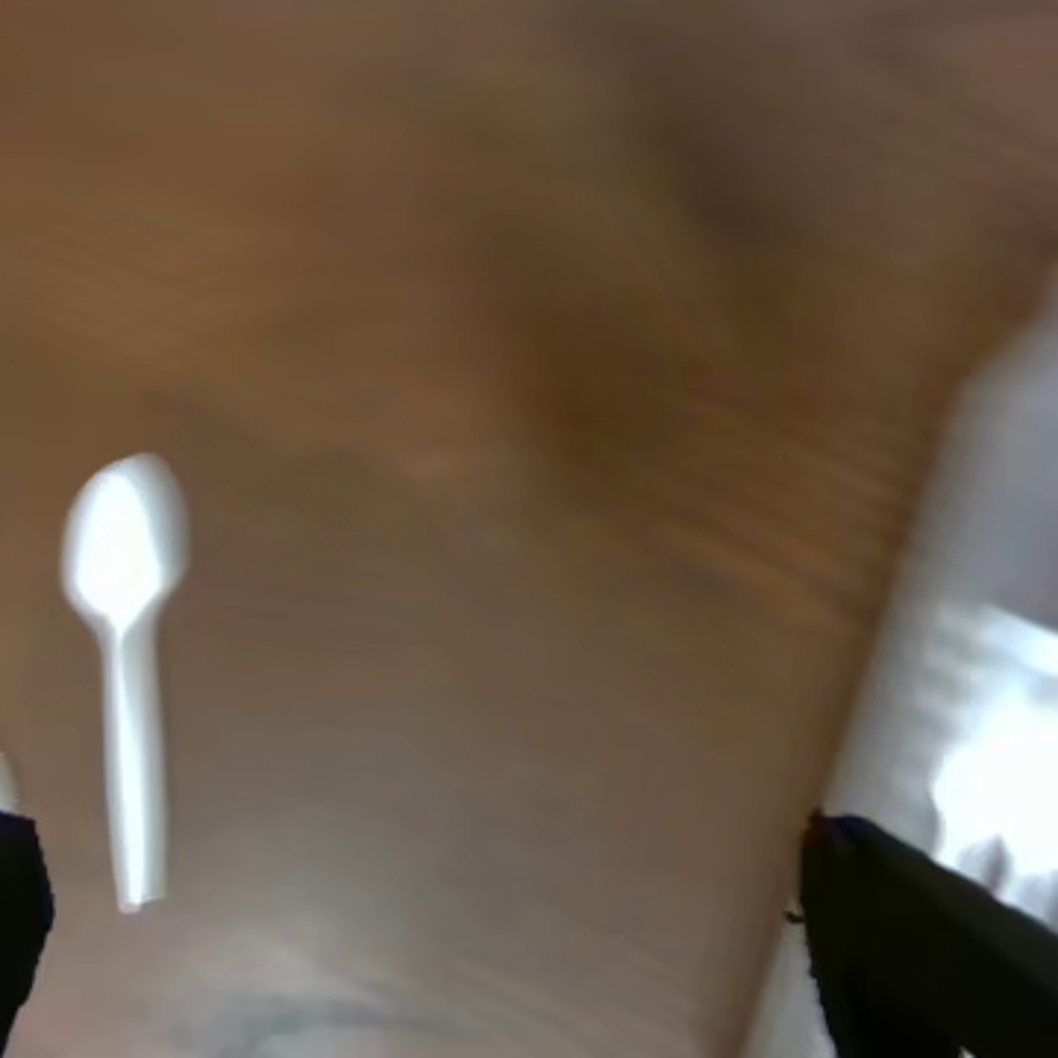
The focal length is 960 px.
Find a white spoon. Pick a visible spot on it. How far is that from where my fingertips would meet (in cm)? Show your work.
Where the fingertips would meet: at (404, 868), depth ≈ 9.5 cm
White spoon: at (121, 568), depth ≈ 37.4 cm
Forward = object depth - fingertip depth = 37.4 - 9.5 = 27.9 cm
Right of the fingertips ≈ -11.3 cm
Down from the fingertips ≈ -1.9 cm
Straight-line distance = √(forward² + right² + down²) = √(27.9² + (-11.3)² + (-1.9)²) = 30.2 cm
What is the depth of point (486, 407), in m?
0.376
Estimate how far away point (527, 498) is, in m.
0.369
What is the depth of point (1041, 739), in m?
0.342
